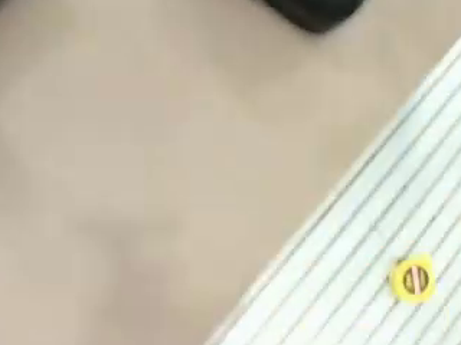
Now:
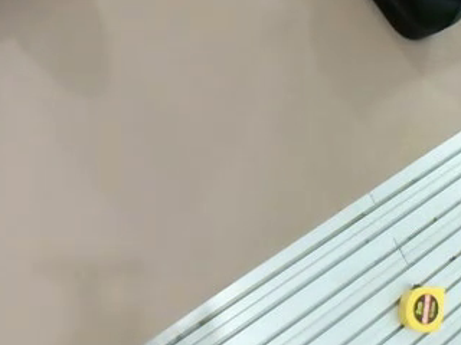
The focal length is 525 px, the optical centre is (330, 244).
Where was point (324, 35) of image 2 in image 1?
[229, 62]
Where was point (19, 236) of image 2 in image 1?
out of view
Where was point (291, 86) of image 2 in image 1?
[211, 129]
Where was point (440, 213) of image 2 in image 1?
[407, 179]
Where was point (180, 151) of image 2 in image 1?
[124, 233]
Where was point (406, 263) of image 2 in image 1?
[386, 239]
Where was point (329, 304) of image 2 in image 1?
[319, 302]
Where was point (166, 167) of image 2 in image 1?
[116, 253]
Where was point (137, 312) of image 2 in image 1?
out of view
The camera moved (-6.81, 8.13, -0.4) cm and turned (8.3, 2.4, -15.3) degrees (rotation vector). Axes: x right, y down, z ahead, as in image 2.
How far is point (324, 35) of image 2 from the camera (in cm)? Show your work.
Match in image 1: (229, 62)
Lens distortion: too large to triangulate
Depth by eye ≈ 48.5 cm
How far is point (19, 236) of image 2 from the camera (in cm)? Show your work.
Match in image 1: out of view, so can't triangulate
Depth by eye ≈ 37.1 cm
